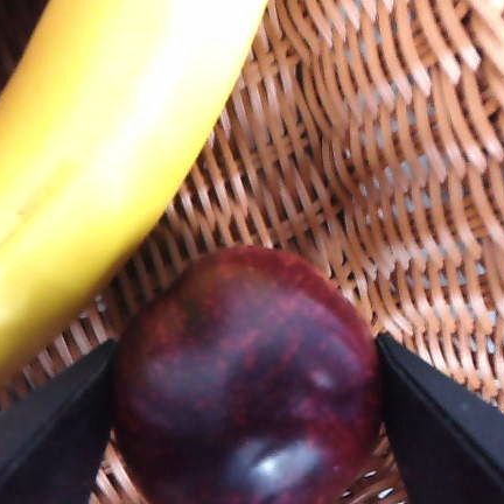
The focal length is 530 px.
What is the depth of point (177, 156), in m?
0.11
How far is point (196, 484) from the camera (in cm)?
9.4
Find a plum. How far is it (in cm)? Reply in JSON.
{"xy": [245, 376], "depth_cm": 9.7}
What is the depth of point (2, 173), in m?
0.10
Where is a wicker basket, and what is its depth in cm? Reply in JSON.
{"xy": [426, 177], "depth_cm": 12.9}
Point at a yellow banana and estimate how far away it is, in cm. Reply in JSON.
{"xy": [76, 177], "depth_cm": 10.3}
